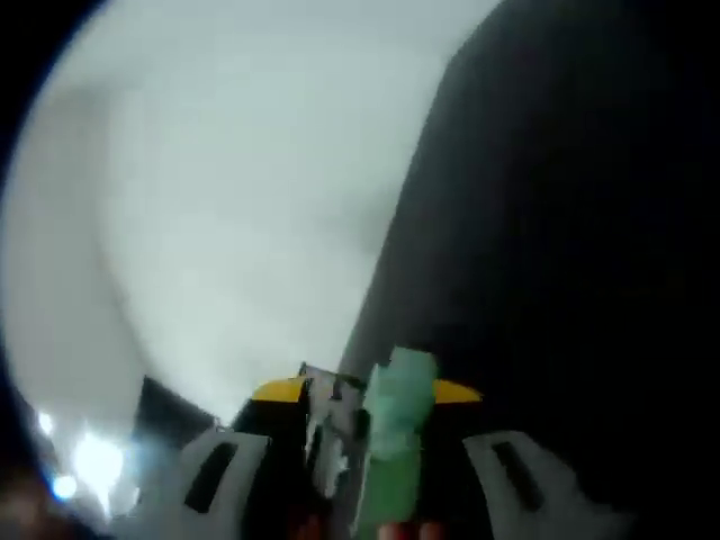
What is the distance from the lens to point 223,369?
45.59 inches

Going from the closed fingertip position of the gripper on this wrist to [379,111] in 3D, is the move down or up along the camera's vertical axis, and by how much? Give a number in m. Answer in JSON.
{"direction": "up", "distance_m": 0.443}

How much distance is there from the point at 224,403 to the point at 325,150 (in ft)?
6.295

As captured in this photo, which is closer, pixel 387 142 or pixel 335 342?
pixel 387 142

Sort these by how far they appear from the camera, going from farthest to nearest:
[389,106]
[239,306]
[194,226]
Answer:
1. [239,306]
2. [194,226]
3. [389,106]

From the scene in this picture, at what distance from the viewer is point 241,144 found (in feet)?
1.768

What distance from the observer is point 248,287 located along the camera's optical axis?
0.803 meters

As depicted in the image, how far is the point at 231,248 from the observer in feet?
2.362

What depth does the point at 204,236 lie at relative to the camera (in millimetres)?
704

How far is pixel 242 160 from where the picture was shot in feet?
1.853

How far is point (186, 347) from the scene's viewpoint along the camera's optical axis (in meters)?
1.093

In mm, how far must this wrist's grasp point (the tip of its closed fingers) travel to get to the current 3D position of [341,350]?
860

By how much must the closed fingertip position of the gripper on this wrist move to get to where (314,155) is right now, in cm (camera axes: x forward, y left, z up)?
(42.8, 12.8, 35.2)

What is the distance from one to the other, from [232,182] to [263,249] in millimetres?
236

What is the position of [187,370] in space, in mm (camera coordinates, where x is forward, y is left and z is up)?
(1252, 1224, -711)

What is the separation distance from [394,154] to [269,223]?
0.405 m

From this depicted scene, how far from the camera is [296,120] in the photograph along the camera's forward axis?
1.658 feet

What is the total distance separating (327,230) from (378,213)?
152mm

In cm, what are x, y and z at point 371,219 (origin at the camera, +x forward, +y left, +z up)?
(64.1, -3.3, 13.9)

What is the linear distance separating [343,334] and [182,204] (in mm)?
775

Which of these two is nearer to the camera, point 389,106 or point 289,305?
point 389,106

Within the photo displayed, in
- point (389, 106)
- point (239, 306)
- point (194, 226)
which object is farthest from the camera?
point (239, 306)

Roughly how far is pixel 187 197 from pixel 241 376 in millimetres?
1026

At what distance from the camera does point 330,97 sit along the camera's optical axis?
469 millimetres

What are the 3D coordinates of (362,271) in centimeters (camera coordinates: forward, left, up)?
(73.1, -1.0, -0.3)

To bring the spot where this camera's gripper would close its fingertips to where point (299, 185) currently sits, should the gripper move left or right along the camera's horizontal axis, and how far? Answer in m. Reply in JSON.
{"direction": "left", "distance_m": 0.173}

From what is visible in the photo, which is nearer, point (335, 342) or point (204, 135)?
point (204, 135)
